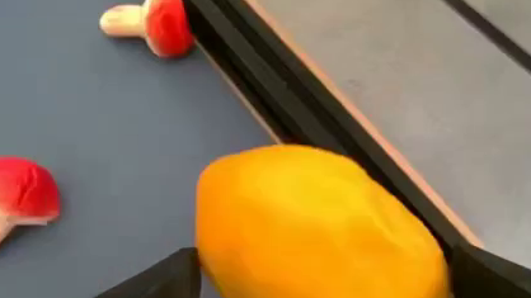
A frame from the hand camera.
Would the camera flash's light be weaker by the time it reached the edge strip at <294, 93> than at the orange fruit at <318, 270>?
yes
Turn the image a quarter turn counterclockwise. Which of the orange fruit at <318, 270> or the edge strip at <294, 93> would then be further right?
the orange fruit
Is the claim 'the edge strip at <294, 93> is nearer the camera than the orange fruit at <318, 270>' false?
yes
